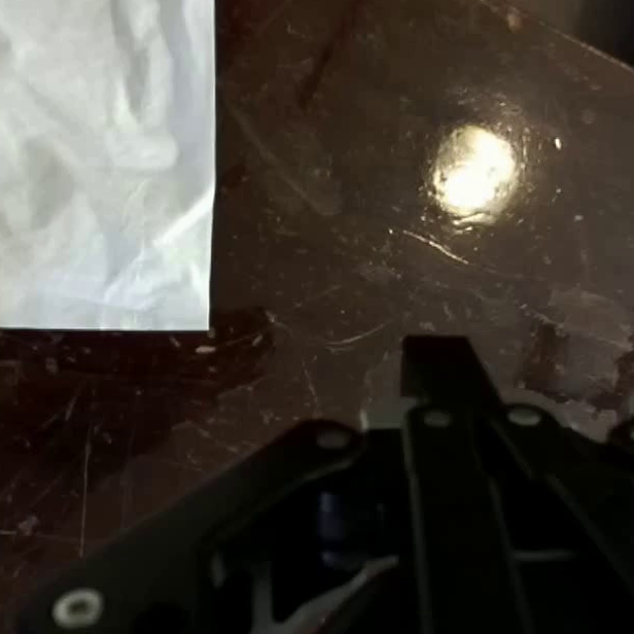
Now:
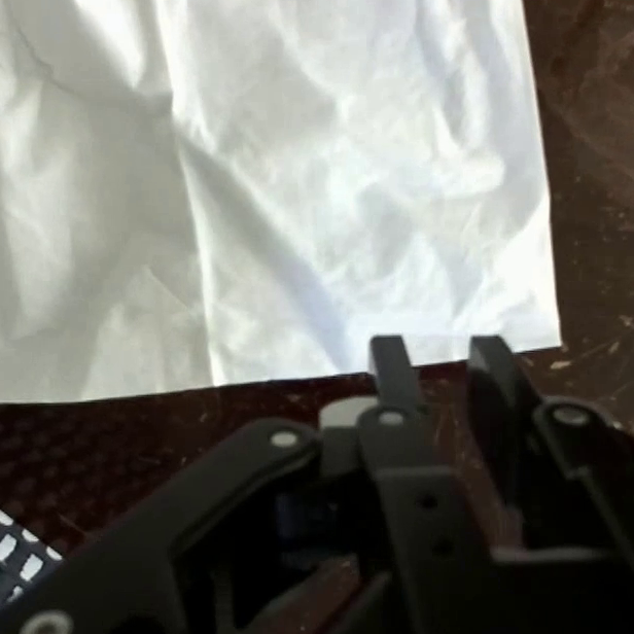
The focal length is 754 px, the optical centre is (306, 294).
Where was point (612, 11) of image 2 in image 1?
[293, 37]
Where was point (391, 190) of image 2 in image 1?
[58, 146]
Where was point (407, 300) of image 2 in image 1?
[59, 258]
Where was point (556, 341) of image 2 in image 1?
[204, 325]
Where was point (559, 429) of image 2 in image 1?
on the gripper
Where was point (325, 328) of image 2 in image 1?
out of view
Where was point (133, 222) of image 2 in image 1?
out of view
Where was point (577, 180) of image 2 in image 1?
[243, 179]
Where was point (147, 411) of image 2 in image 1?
out of view
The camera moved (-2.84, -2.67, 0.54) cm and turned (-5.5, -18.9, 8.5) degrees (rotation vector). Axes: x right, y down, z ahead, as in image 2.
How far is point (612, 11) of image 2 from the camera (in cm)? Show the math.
Match in image 1: (293, 37)
Lens distortion: small
With the camera's turn undone = (293, 37) rotated by (5.5, 18.9, -8.5) degrees = (505, -74)
Parallax in x = 505 - 612 = -107 px
Pixels from centre = 505 - 306 = 199 px
Depth = (focal length * move right - pixels from centre * move ahead) / parallax = (754 * (-2.84) - 199 * 0.54) / (-107) = (-2141.36 - 107.46) / (-107) = -2248.82 / (-107) = 21.0 cm
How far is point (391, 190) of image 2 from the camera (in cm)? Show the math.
Match in image 1: (58, 146)
Lens distortion: small
With the camera's turn undone = (58, 146) rotated by (5.5, 18.9, -8.5) degrees = (289, 99)
Parallax in x = 289 - 391 = -102 px
Pixels from centre = 289 - 306 = -17 px
Depth = (focal length * move right - pixels from centre * move ahead) / parallax = (754 * (-2.84) - (-17) * 0.54) / (-102) = (-2141.36 - (-9.18)) / (-102) = -2132.18 / (-102) = 20.9 cm
